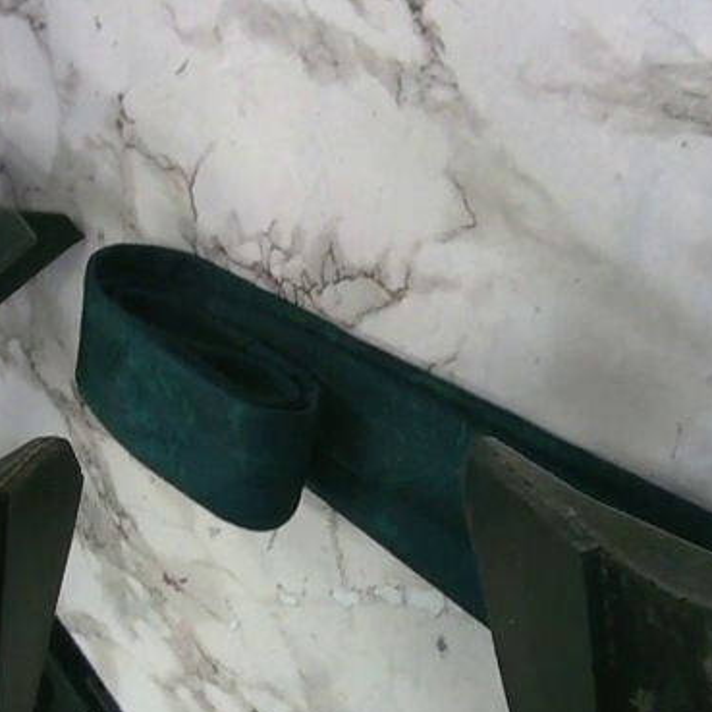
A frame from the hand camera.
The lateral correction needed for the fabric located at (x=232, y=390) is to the left.
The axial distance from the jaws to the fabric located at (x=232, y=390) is 1.6 in.
